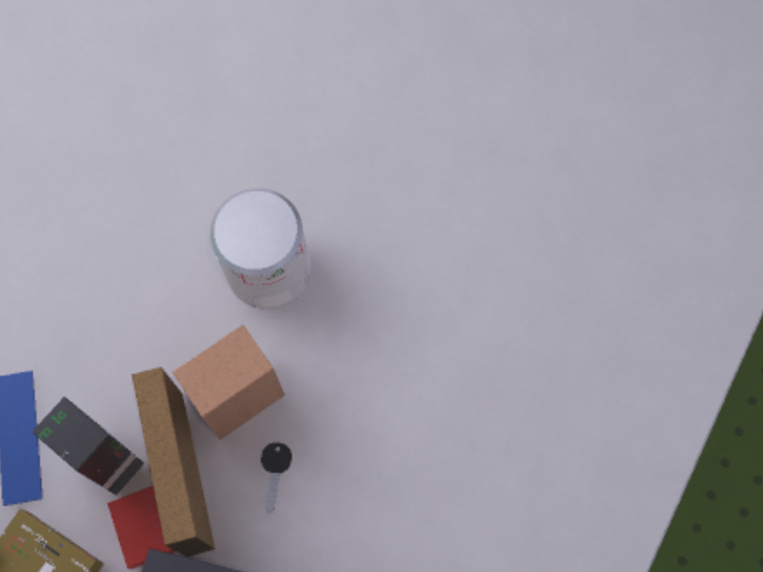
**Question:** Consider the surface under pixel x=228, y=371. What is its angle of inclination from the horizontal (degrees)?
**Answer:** ~0 deg

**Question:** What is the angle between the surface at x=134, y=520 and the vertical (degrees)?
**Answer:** ~90 deg

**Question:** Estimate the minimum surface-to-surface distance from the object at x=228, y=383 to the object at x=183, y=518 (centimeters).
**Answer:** ~0.7 cm

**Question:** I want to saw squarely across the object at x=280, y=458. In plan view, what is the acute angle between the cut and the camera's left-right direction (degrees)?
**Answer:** ~10 deg

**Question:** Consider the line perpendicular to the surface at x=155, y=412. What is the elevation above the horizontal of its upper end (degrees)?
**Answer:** ~90 deg

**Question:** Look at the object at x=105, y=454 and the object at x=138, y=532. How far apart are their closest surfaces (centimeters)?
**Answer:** ~0.6 cm

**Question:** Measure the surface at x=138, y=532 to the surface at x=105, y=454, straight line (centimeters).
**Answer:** ~10.5 cm

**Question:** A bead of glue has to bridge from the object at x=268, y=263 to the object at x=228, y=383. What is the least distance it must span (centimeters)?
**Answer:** ~4.0 cm

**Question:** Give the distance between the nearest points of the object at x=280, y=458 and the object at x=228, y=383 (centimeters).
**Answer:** ~2.7 cm

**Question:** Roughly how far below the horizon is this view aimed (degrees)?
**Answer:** ~74 deg

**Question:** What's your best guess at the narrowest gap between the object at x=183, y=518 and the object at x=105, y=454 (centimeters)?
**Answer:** ~1.9 cm

